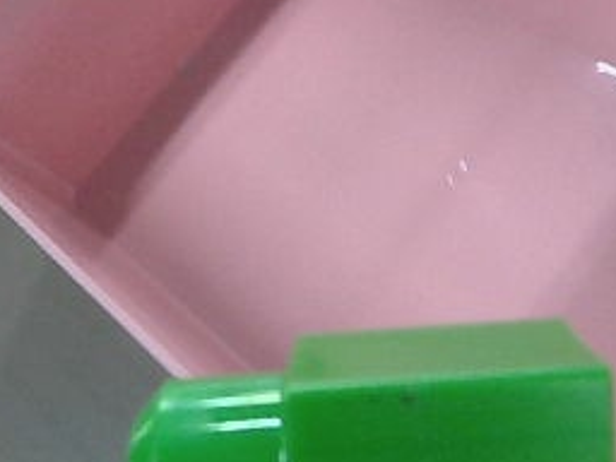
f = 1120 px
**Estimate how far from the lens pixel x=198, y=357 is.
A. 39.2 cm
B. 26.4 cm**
A.

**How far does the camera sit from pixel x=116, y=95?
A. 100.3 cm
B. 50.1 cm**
B.

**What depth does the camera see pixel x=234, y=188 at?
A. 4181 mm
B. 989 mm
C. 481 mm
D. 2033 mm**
C.

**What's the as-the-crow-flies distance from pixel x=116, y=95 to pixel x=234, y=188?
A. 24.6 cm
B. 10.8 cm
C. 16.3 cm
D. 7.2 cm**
D.

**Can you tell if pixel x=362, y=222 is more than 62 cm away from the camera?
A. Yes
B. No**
B.

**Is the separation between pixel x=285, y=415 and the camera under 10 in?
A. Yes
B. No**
A.

